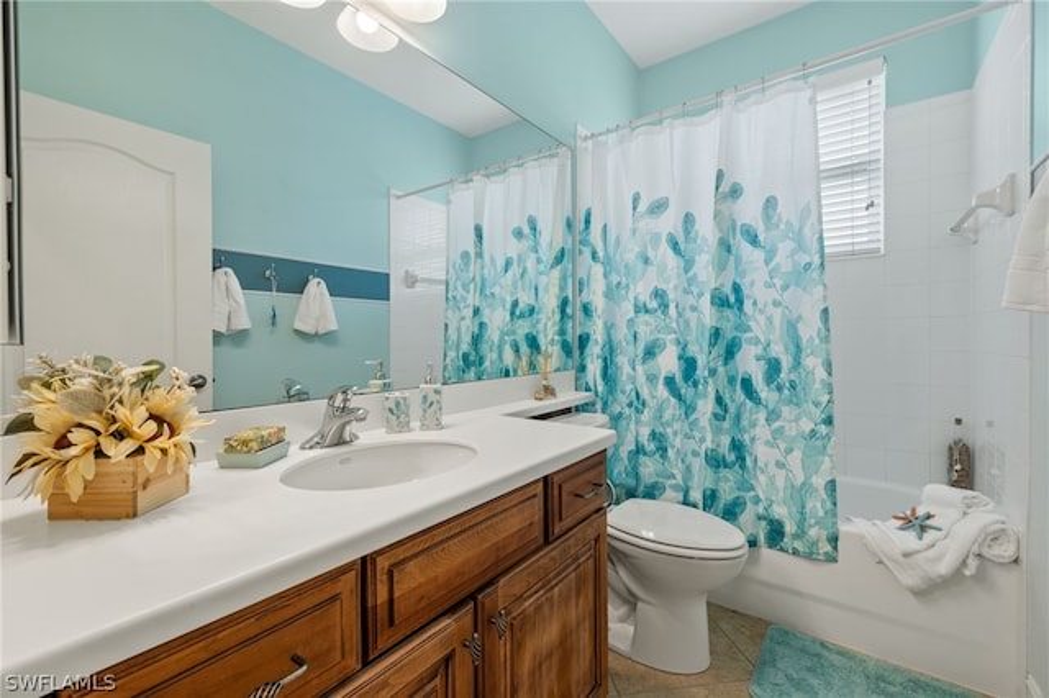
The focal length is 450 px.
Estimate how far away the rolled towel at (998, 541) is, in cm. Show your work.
Edges: (977, 546), (1019, 546)
Physical size ≈ 12.8 cm
Apparent size = 1019 − 977 = 42 px
Distance = focal length × physical size ÷ apparent size = 450 × 12.8 ÷ 42 = 137.1 cm
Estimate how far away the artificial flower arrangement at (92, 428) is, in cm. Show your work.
Edges: (6, 425), (204, 425)
Physical size ≈ 27.4 cm
Apparent size = 204 − 6 = 198 px
Distance = focal length × physical size ÷ apparent size = 450 × 27.4 ÷ 198 = 62.3 cm
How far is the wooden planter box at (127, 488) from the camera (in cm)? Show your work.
Edges: (49, 495), (189, 485)
Physical size ≈ 19.2 cm
Apparent size = √((189 − 49)² + (495 − 485)²) = 140 px
Distance = focal length × physical size ÷ apparent size = 450 × 19.2 ÷ 140 = 61.7 cm
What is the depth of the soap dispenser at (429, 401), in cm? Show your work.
Edges: (431, 363), (431, 430)
Physical size ≈ 18.9 cm
Apparent size = 430 − 363 = 67 px
Distance = focal length × physical size ÷ apparent size = 450 × 18.9 ÷ 67 = 126.9 cm
